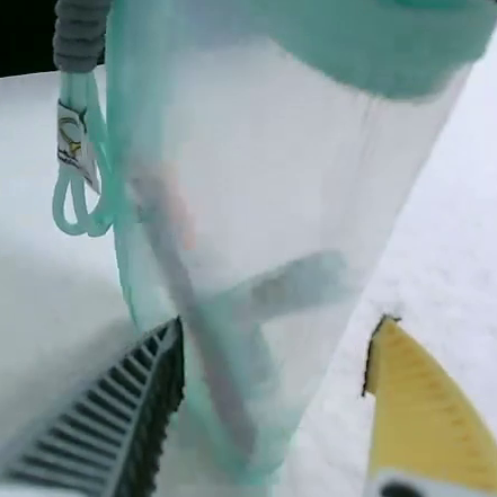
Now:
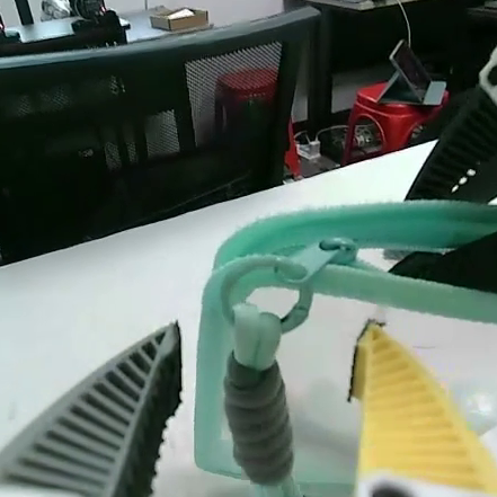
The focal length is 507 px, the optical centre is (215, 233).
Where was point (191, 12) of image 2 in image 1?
out of view
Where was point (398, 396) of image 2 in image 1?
on the gripper
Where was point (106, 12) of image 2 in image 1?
out of view
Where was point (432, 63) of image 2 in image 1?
out of view
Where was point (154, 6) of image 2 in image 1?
out of view
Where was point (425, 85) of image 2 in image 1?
out of view
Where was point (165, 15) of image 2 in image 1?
out of view
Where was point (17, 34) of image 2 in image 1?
out of view
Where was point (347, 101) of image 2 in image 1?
out of view
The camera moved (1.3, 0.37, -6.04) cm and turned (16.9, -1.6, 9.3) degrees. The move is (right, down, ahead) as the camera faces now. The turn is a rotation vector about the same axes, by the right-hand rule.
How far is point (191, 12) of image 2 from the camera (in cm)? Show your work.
Same point in image 1: out of view, so can't triangulate
Depth by eye: about 161.7 cm
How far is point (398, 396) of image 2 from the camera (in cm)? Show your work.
Same point in image 1: it moves with the camera, so can't triangulate
Depth by eye: about 10.3 cm
